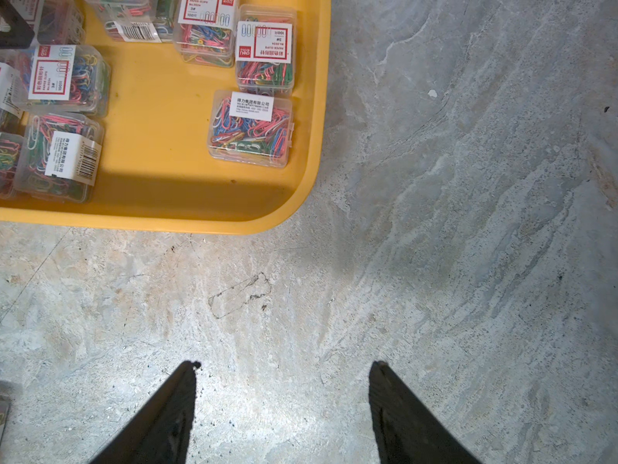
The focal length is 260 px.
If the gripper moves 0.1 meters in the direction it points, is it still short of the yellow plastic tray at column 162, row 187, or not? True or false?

True.

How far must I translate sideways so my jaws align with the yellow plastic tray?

Left by 0.108 meters.

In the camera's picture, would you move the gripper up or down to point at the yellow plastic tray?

Up.

